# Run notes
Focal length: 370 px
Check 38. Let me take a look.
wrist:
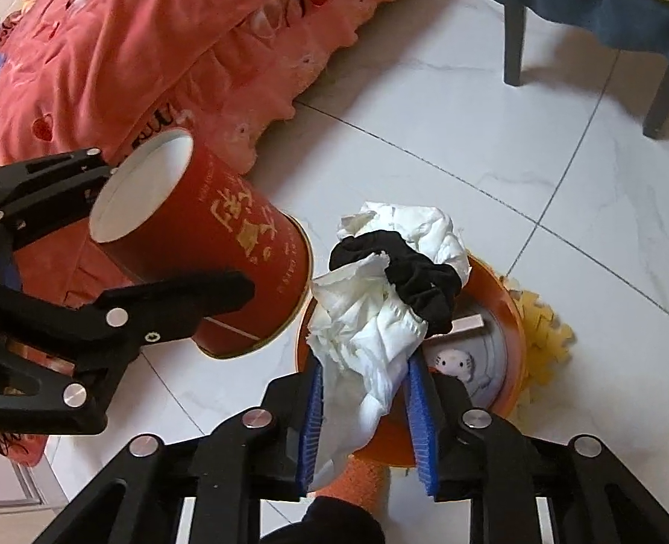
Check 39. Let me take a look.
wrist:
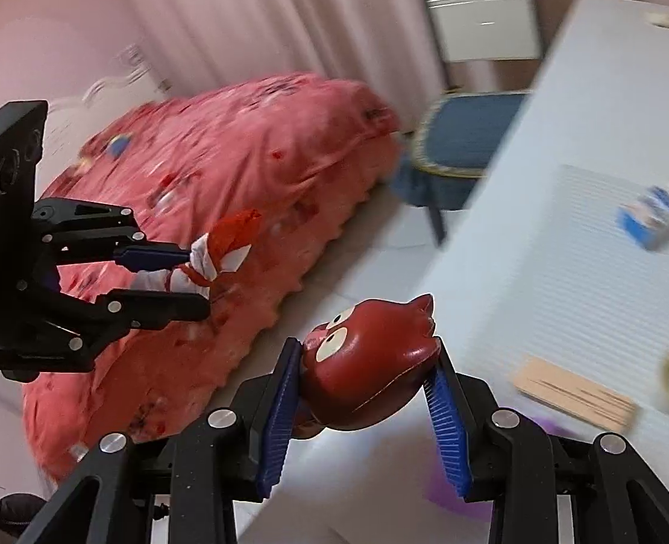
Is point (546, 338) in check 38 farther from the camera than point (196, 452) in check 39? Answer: yes
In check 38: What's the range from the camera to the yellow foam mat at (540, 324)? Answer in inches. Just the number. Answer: 21.2
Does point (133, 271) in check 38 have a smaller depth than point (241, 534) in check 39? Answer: yes
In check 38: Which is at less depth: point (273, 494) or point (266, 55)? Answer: point (273, 494)
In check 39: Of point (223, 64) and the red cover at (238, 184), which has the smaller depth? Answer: red cover at (238, 184)
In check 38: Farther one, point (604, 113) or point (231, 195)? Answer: point (604, 113)
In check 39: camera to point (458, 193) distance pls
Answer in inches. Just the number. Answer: 37.5
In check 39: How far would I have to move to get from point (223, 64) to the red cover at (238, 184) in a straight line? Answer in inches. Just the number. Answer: 61.0
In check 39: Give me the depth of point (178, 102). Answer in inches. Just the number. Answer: 86.1
